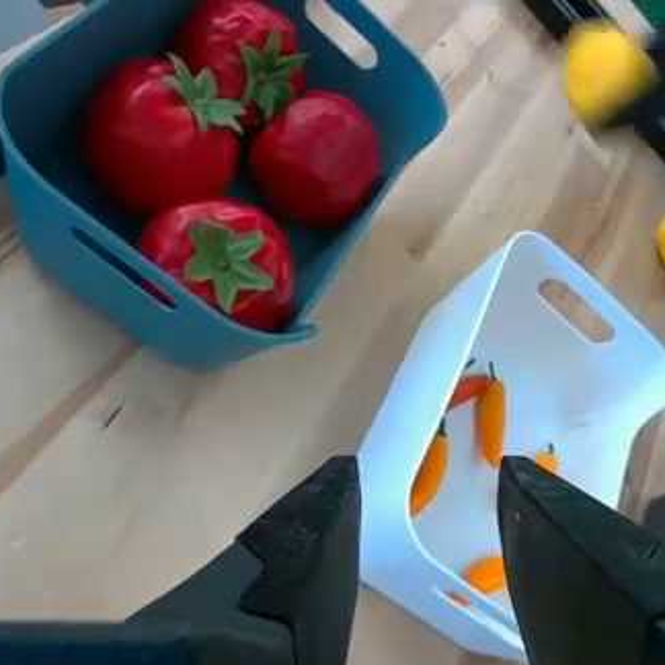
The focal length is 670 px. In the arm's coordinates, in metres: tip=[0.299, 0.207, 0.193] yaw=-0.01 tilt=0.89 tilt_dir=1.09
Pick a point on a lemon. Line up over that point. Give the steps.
Lemon: pixel (604, 74)
Going straight down, the gripper lands at: (158, 598)
Offset right in the image ≈ 0.185 m
Offset up in the image ≈ 0.280 m
Image right, in the arm's axes = (cos(yaw), sin(yaw)) = (cos(-0.01), sin(-0.01)) = (1.000, -0.010)
Image up, in the arm's axes = (-sin(yaw), cos(yaw)) = (0.010, 1.000)
Move = offset right · image right + offset up · image up = 0.185 · (1.000, -0.010) + 0.280 · (0.010, 1.000) = (0.188, 0.278) m
Goal = tip + move = (0.299, 0.207) + (0.188, 0.278) = (0.487, 0.485) m
Distance to move = √(0.188² + 0.278²) = 0.336 m
Lined up already (within 0.02 m)? 0.336 ≥ 0.02, so no
